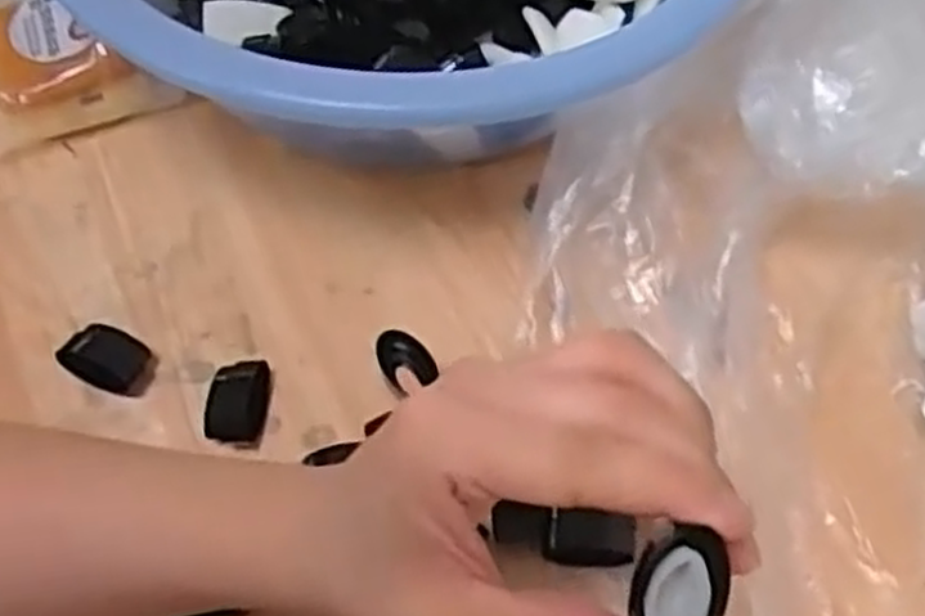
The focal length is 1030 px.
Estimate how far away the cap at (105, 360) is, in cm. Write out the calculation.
Endpoints: (70, 337), (149, 384)
Actual size ~ 3.7 cm
Size in the image = sqrt((149 - 70)**2 + (384 - 337)**2) = 92 px
Distance = focal length * actual size / size in the image = 1030 * 3.7 / 92 = 41.4 cm
